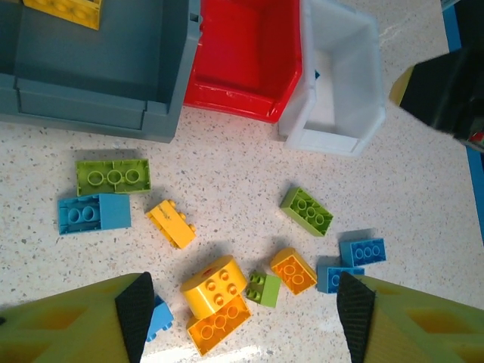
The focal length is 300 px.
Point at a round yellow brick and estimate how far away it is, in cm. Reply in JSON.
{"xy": [215, 286], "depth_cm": 27.7}
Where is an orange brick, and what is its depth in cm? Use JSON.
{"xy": [219, 323], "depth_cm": 29.8}
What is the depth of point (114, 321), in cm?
6.8
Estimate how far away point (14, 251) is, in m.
0.25
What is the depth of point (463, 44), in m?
0.66
